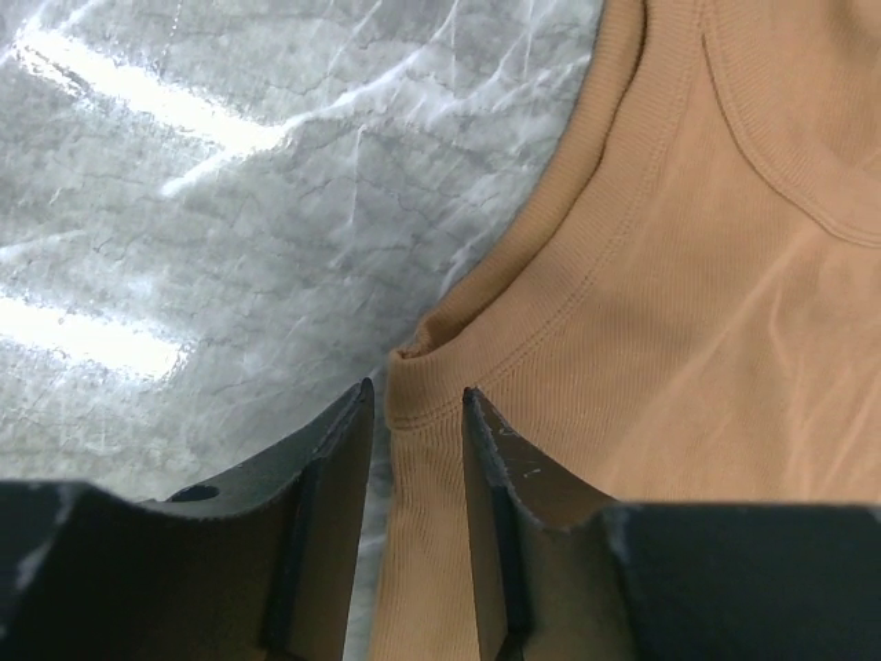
Must the end effector translate rightward to align with the neckline located at (833, 192)?
yes
Still short of the neckline located at (833, 192) after the jaws advance 2.2 in straight ahead?
yes
